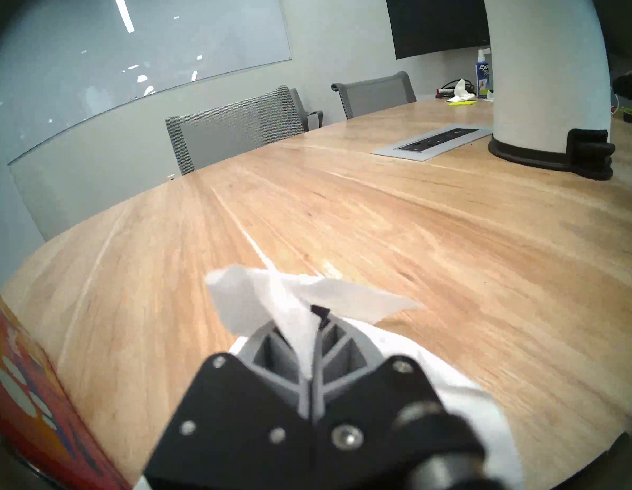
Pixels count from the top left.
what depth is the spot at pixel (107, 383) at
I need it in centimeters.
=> roughly 14.3 cm
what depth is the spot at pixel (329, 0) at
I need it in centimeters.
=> roughly 155.2 cm
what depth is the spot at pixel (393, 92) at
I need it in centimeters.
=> roughly 113.6 cm
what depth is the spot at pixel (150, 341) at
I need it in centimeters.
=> roughly 17.0 cm
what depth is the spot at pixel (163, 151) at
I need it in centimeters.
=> roughly 207.9 cm
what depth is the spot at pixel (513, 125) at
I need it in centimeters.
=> roughly 28.7 cm
